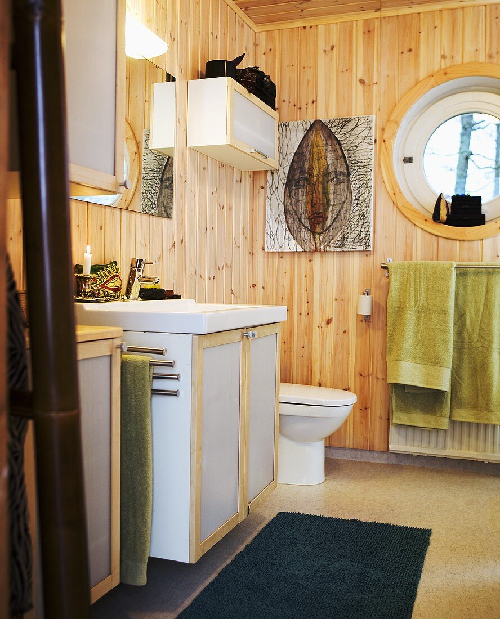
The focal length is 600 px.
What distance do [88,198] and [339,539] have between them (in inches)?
60.5

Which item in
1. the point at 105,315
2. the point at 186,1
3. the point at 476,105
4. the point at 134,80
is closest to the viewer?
the point at 105,315

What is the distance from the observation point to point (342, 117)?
3326mm

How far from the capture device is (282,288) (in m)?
3.48

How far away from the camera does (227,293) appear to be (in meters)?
3.24

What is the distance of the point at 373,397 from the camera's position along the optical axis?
10.8 ft

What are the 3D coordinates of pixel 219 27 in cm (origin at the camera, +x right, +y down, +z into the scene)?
(-15, -142, 300)

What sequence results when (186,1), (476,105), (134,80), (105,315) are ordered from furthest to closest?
(476,105) > (186,1) > (134,80) > (105,315)

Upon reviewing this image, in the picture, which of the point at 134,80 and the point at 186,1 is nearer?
the point at 134,80

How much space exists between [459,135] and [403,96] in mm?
371

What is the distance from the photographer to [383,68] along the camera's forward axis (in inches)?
127

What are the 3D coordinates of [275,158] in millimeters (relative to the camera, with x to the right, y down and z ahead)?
(139, -820, 3230)

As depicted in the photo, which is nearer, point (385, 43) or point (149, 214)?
point (149, 214)

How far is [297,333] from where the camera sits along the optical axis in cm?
345

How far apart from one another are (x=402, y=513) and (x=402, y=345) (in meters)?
0.86

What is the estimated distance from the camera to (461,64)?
10.1 feet

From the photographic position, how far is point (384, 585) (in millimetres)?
1877

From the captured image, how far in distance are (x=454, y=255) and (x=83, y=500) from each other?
2.79 m

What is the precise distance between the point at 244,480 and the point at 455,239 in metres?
1.79

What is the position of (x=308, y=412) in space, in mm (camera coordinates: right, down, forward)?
(272, 480, 2781)

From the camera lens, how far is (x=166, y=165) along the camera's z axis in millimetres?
2514

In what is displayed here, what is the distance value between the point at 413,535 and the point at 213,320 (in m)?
1.25

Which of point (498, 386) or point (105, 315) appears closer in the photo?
point (105, 315)
